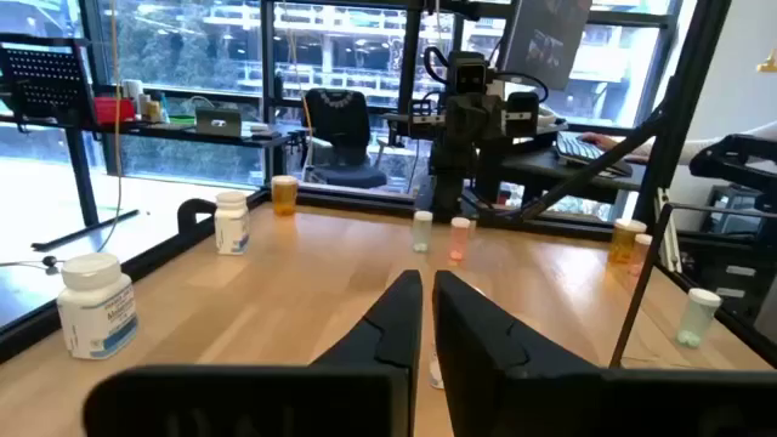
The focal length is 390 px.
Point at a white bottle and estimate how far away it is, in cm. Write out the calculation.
Pixel: (95, 302)
Edge pixels: (86, 256), (107, 357)
Size in the image = √((107 − 86)² + (357 − 256)²) = 103 px
True size ≈ 9.1 cm
Depth = focal length × true size / size in the image = 390 × 9.1 / 103 = 34.5 cm
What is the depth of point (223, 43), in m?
2.628
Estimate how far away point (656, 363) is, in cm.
39.7
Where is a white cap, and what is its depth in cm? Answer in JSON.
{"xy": [90, 271], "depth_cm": 32.1}
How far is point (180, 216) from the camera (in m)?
0.643
